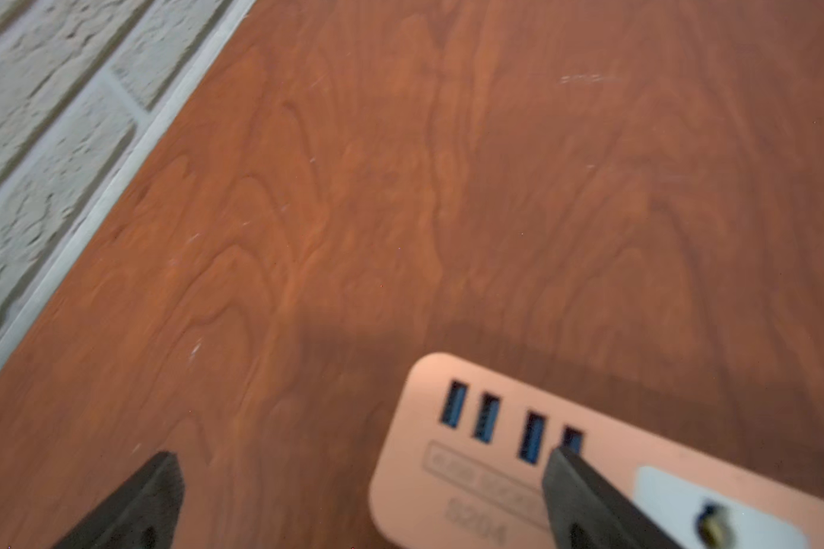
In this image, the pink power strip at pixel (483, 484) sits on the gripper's right.
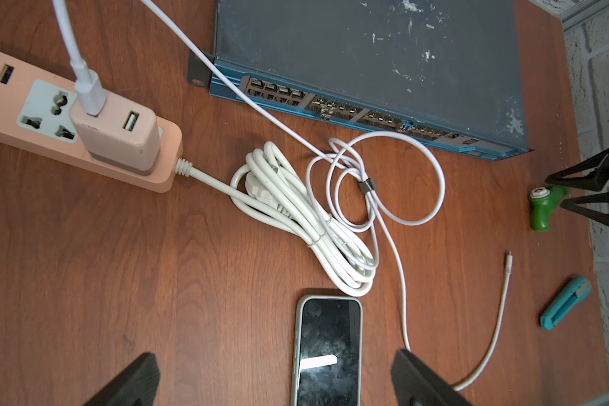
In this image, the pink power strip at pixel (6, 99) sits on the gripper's left.
